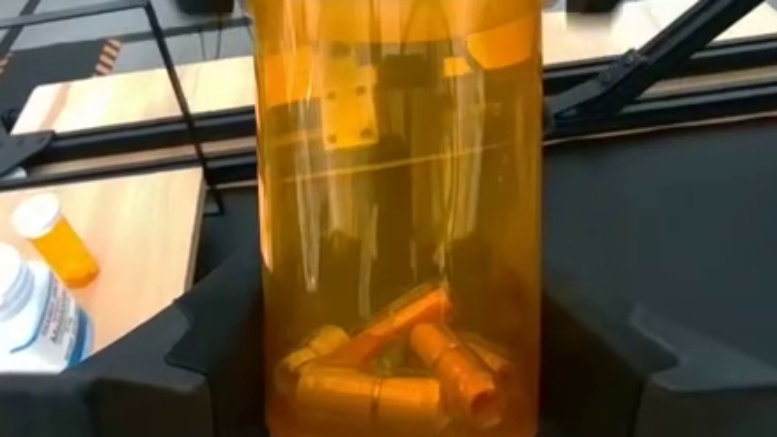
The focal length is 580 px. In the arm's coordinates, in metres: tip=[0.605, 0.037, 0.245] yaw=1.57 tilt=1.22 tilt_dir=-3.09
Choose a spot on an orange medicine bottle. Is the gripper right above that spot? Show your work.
Orange medicine bottle: at (399, 197)
Going straight down, the gripper lands at: (383, 266)
Error right in the image: about 0.004 m
Error up in the image: about -0.024 m (measured in the arm's xy plane; from this camera angle, the point appears above the landing spot)
Image right, in the arm's axes = (cos(yaw), sin(yaw)) = (cos(1.57), sin(1.57)) = (0.001, 1.000)
Image up, in the arm's axes = (-sin(yaw), cos(yaw)) = (-1.000, 0.001)
Move = error right * image right + error up * image up = 0.004 * (0.001, 1.000) + (-0.024) * (-1.000, 0.001) = (0.024, 0.004) m
Target = tip + move = (0.605, 0.037) + (0.024, 0.004) = (0.629, 0.041) m
Length of the move = sqrt(0.024^2 + 0.004^2) = 0.024 m
Lined up (within 0.02 m)? 0.024 >= 0.02, so no
